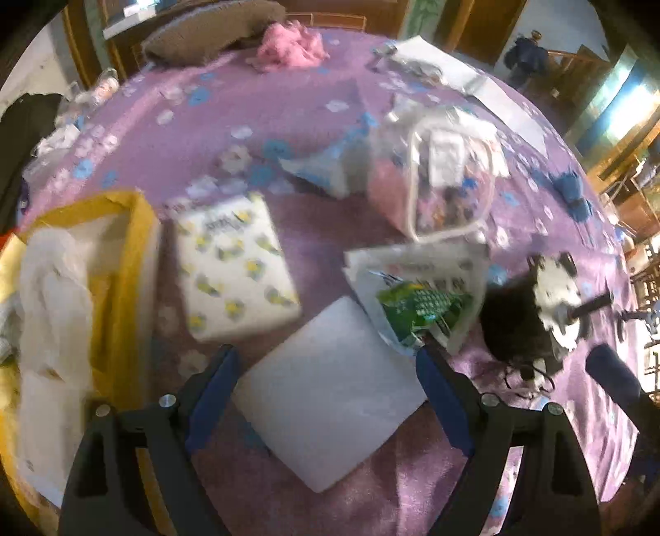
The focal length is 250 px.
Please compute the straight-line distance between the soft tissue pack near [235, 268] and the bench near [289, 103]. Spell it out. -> Seven inches
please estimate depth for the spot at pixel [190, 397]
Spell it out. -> Three inches
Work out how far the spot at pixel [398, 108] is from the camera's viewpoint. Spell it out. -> Eight inches
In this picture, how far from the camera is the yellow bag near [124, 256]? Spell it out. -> Four inches
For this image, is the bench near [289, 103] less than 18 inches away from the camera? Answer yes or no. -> Yes
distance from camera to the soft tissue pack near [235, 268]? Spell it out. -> Five inches
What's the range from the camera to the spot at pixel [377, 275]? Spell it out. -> Five inches
